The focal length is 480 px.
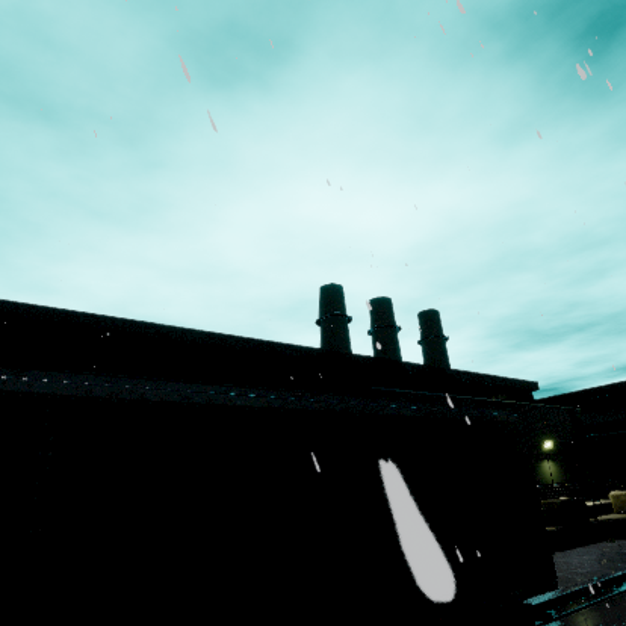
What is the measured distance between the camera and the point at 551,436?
2619 centimetres

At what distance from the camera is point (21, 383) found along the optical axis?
423cm

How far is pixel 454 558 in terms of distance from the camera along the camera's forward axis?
6.64 metres

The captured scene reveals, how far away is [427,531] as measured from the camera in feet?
1.18

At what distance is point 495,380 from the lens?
1490 inches

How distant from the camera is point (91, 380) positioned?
182 inches

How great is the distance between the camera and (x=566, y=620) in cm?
1048

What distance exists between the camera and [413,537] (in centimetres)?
36
